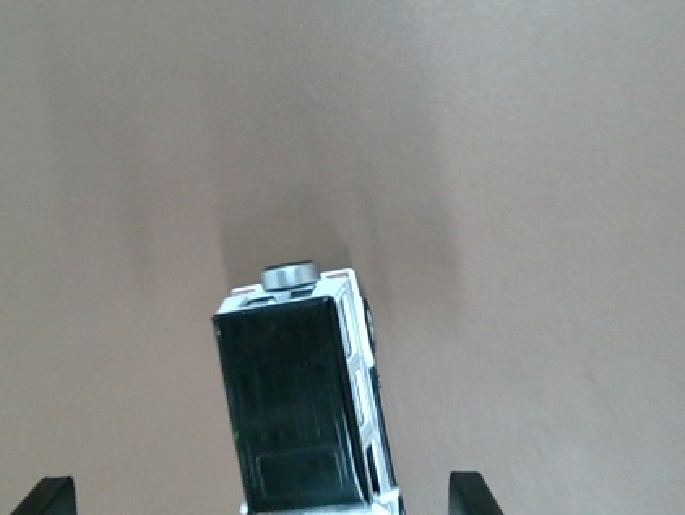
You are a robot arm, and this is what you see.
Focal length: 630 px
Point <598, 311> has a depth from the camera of 241 millimetres.
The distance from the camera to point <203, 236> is 261 millimetres.
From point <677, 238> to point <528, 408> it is 83 millimetres.
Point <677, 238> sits 236 millimetres from the camera.
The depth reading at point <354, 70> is 249 millimetres.
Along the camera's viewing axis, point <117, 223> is 266 millimetres out.
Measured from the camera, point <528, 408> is 246 millimetres away.
